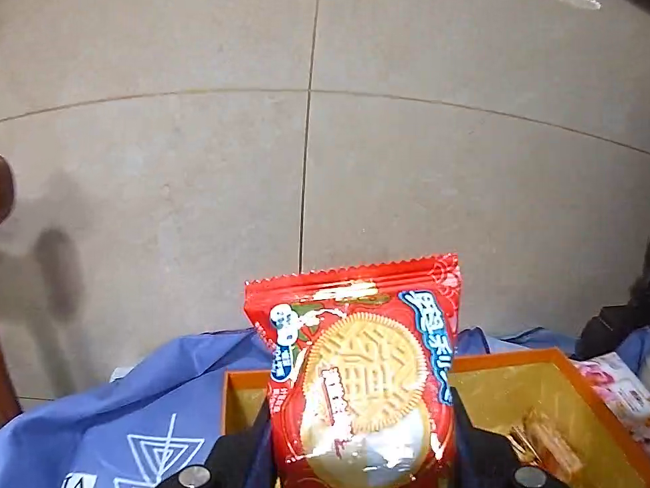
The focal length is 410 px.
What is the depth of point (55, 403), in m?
0.317
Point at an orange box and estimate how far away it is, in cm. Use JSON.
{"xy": [499, 387], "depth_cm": 40.7}
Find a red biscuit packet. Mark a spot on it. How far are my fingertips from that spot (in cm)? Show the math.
Where the fingertips would meet: at (360, 405), depth ≈ 13.1 cm
Red biscuit packet: at (361, 341), depth ≈ 10.3 cm
Ahead = object depth - fingertip depth = 10.3 - 13.1 = -2.8 cm
Right of the fingertips ≈ 0.0 cm
Down from the fingertips ≈ -2.4 cm
Straight-line distance = sqrt(ahead^2 + right^2 + down^2) = sqrt((-2.8)^2 + 0.0^2 + (-2.4)^2) = 3.7 cm
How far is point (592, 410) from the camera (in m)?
0.343
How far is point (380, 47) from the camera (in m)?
0.338
